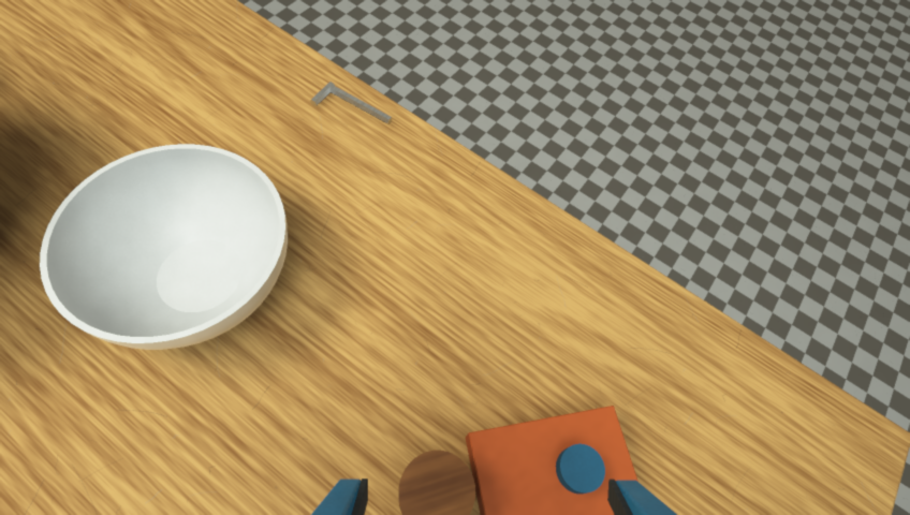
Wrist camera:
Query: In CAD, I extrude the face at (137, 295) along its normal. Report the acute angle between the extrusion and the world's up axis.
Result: 36 deg
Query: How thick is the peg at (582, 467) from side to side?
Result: 0.8 in
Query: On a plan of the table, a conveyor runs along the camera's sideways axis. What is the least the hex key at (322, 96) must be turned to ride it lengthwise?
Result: 31 deg
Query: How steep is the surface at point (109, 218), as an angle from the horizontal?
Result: 61 deg
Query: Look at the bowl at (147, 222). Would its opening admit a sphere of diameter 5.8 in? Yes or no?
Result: no
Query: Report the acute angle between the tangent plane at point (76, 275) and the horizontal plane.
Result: 68 deg
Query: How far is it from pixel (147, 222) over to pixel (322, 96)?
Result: 4.9 in
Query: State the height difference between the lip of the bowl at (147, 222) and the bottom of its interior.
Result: 1.6 in
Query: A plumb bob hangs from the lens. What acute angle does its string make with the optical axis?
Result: 28 deg
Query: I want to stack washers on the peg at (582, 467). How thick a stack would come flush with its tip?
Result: 0.3 in
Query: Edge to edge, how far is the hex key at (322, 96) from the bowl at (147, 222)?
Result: 3.2 in
